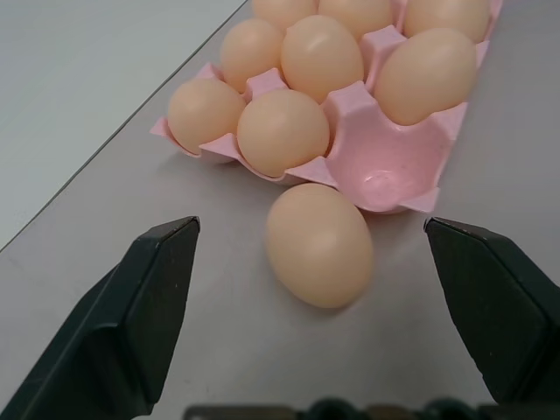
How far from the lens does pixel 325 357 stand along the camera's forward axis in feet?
0.397

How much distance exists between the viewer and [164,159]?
7.87 inches

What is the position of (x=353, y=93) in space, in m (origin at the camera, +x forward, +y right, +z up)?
(0.155, 0.033, 0.053)

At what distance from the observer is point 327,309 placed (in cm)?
13.2

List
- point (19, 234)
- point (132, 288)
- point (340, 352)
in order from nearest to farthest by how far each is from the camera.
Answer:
point (132, 288) < point (340, 352) < point (19, 234)

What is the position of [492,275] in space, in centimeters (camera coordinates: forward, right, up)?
(7.2, 4.5, -1.3)

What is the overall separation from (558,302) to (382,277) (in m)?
0.075

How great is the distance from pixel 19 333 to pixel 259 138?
5.41 inches

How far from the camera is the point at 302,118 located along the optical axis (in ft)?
0.469

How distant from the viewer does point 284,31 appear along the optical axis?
0.642ft

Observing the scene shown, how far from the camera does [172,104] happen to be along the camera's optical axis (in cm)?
16.1

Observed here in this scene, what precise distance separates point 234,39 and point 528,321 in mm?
172

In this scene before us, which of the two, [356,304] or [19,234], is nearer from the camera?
[356,304]

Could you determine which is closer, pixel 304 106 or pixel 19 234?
pixel 304 106

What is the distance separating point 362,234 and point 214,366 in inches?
2.86

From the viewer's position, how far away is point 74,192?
0.199 metres

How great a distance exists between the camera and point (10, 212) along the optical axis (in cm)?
19.8

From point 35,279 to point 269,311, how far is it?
12.0cm

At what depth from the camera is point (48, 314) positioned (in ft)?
0.506

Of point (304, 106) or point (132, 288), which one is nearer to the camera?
point (132, 288)

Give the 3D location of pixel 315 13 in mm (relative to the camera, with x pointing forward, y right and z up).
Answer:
(195, 20, 113)

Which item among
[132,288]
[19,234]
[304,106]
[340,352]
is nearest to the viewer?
[132,288]
